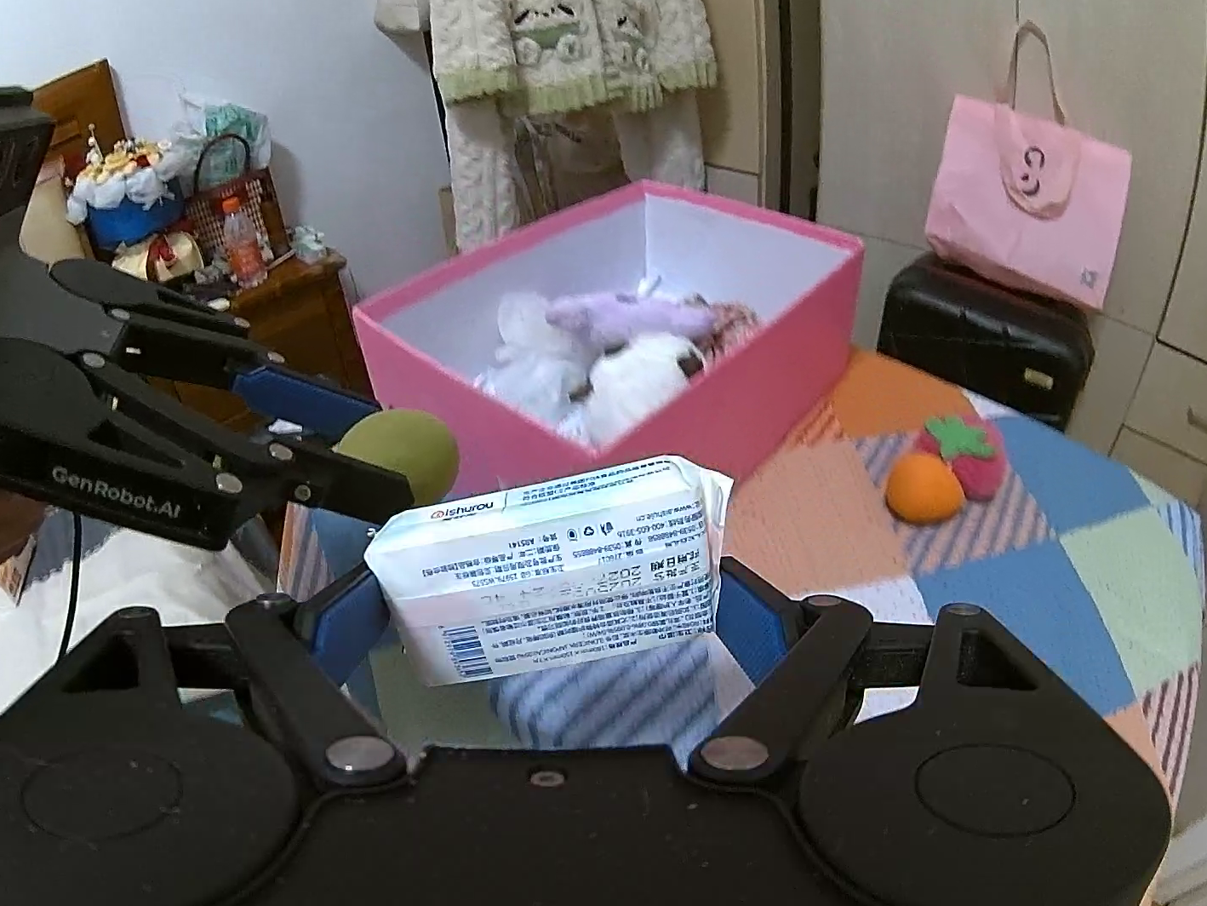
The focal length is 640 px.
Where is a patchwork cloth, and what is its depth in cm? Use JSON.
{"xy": [1026, 560], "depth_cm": 29.6}
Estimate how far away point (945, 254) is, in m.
0.83
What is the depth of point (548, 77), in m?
0.96
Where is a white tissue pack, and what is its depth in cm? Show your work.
Location: (596, 564)
Opposite edges: (389, 606), (721, 539)
Span in the image = sqrt((721 - 389)**2 + (606 - 539)**2) = 339 px
Actual span ~ 7.4 cm
Depth = focal length * actual span / span in the image = 640 * 7.4 / 339 = 14.0 cm
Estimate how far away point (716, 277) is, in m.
0.50
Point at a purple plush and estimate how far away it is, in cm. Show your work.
Location: (605, 323)
Opposite edges: (548, 322), (714, 322)
Span in the image = 714 - 548 = 166 px
Actual span ~ 10.6 cm
Depth = focal length * actual span / span in the image = 640 * 10.6 / 166 = 40.9 cm
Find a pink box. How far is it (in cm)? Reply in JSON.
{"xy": [757, 403], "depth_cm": 34.5}
